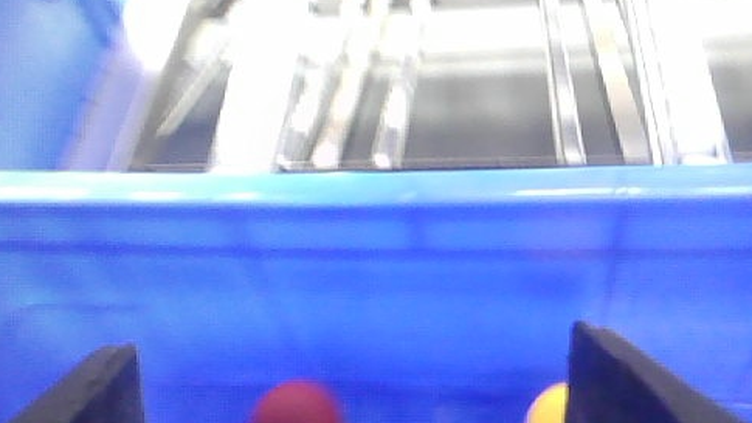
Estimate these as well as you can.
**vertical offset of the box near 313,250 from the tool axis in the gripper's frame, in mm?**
down 56

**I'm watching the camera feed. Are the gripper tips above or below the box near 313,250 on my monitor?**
below

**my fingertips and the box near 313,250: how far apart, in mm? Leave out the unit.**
178

